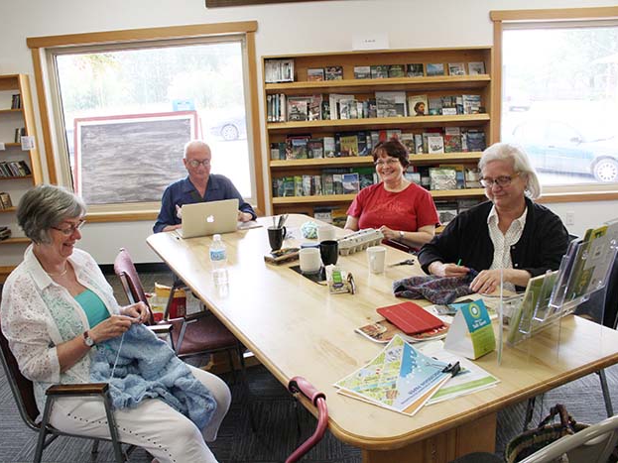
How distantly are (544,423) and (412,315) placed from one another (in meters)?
0.47

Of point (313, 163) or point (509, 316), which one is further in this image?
point (313, 163)

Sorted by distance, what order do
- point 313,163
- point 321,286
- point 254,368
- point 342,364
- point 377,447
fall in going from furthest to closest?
point 313,163 > point 254,368 > point 321,286 > point 342,364 > point 377,447

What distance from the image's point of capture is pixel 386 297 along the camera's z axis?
186 centimetres

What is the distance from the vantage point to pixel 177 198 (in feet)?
11.3

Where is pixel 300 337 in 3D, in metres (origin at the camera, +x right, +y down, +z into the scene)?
(-0.03, 0.32, 1.56)

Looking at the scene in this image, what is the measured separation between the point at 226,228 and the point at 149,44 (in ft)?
8.41

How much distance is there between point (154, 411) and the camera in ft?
5.18

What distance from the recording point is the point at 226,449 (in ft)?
7.38

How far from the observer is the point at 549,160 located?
4996 mm

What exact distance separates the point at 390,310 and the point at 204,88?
3.84m

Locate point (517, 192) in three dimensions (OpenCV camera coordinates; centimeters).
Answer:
(83, -15, 207)

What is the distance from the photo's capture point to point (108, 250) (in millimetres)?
5032

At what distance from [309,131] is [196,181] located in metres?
1.56

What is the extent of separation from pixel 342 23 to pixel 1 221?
3.83m

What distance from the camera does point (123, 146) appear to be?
5.01 m

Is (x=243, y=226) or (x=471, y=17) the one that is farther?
(x=471, y=17)

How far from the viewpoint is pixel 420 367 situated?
132 cm

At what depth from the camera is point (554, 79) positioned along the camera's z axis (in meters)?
4.84

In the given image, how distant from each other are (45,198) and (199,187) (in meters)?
1.83

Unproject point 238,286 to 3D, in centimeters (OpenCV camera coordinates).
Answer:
(-29, 22, 211)

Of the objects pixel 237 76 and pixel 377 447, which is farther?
pixel 237 76

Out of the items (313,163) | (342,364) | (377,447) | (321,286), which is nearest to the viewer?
(377,447)
